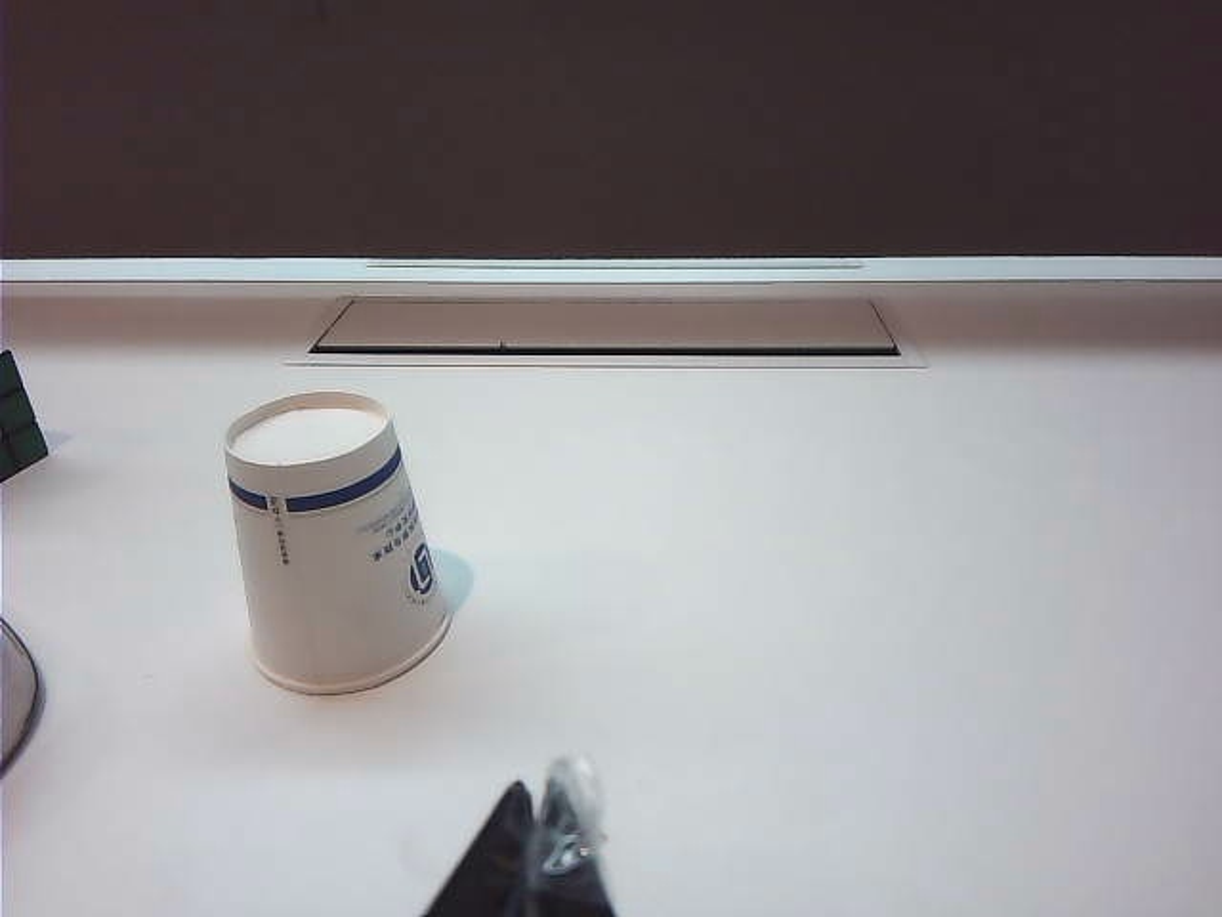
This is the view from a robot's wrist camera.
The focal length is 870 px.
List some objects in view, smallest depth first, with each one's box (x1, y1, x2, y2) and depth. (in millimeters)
1. white paper cup: [225, 392, 451, 693]; 289 mm
2. dark green cube: [0, 352, 48, 481]; 432 mm

